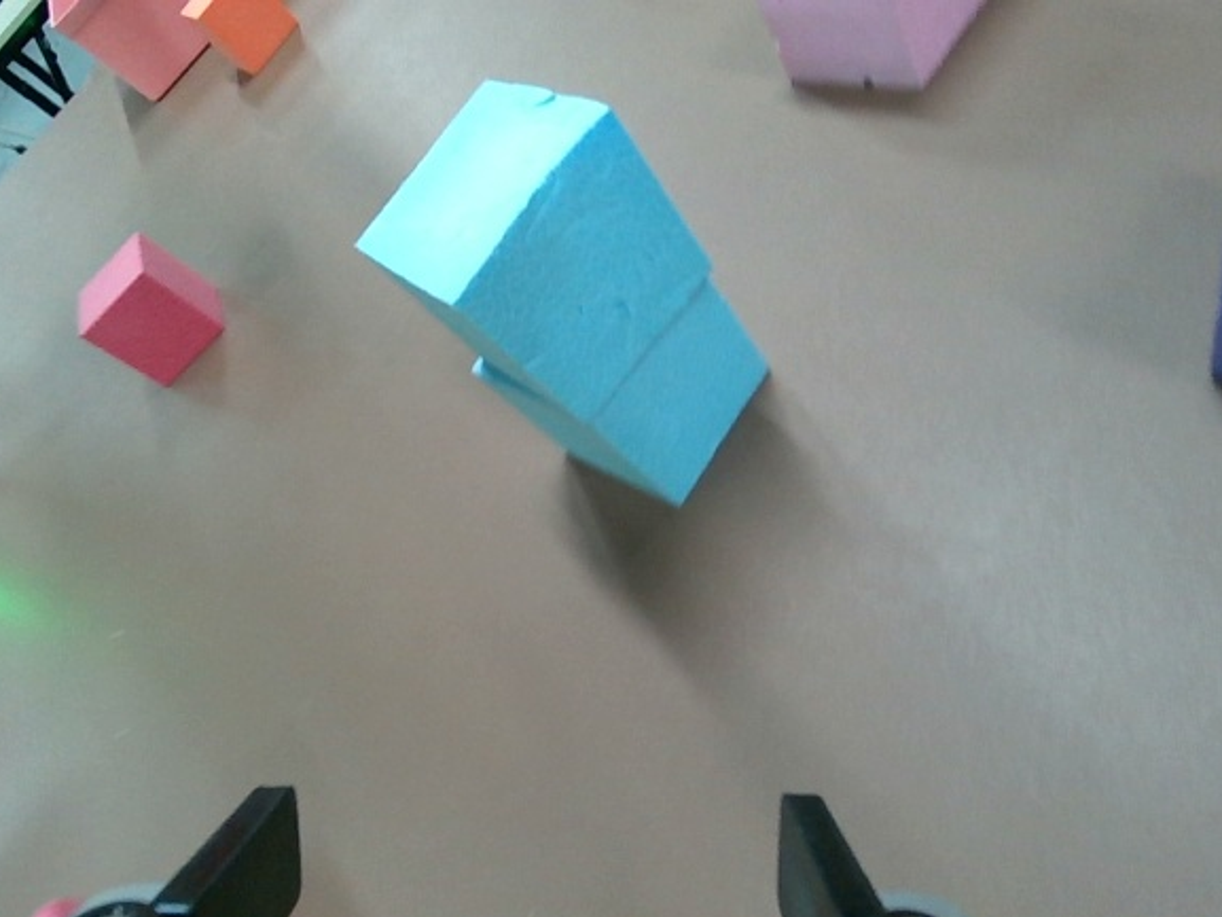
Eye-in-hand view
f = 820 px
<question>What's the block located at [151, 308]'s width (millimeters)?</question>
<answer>79 mm</answer>
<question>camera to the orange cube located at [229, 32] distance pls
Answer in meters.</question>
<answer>0.728 m</answer>
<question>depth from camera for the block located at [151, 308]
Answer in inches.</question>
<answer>20.5 in</answer>
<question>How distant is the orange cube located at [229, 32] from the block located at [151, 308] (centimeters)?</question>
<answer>36.8 cm</answer>
